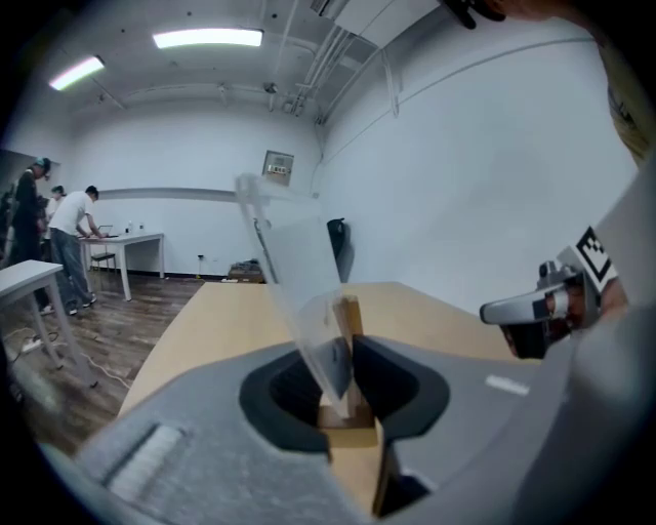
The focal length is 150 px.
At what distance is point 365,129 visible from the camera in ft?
4.113

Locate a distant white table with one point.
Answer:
[123,246]

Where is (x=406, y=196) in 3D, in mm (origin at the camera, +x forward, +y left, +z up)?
(878, -448, 404)

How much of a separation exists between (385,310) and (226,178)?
2628 mm

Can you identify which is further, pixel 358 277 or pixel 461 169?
pixel 358 277

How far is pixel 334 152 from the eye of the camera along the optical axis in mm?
1876

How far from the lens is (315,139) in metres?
2.212

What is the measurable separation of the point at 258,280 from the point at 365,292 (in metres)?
1.918

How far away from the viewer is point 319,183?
230.8 centimetres

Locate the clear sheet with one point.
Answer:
[292,272]

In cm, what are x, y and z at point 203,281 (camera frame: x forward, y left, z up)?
(195.3, 201.2, -31.6)

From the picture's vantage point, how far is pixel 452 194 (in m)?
0.613

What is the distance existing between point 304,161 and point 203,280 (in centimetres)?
250.3

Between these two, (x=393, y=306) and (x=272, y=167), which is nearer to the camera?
(x=393, y=306)

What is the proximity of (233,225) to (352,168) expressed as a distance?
6.307 feet

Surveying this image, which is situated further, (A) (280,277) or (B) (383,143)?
(B) (383,143)

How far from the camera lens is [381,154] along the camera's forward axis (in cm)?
107.1

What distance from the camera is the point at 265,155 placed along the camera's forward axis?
1.997m

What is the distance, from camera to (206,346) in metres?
0.233
